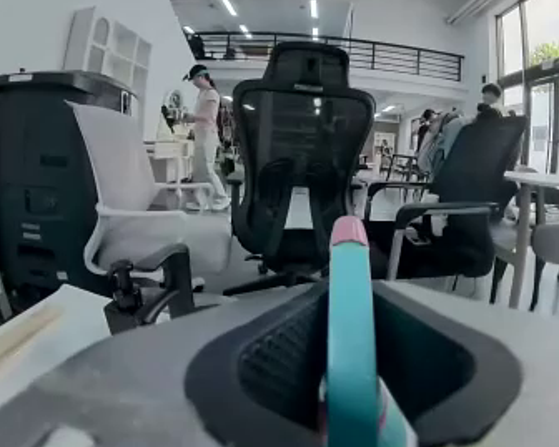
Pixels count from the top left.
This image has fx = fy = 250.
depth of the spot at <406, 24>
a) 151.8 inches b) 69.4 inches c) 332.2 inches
a
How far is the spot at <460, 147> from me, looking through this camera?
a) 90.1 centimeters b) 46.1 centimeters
a
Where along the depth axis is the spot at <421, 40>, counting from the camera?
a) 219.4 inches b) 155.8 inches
b
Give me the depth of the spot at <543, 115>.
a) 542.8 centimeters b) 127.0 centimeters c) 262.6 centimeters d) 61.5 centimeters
c
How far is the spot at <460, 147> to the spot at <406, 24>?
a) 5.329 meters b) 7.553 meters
a
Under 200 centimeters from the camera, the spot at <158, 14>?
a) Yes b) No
b
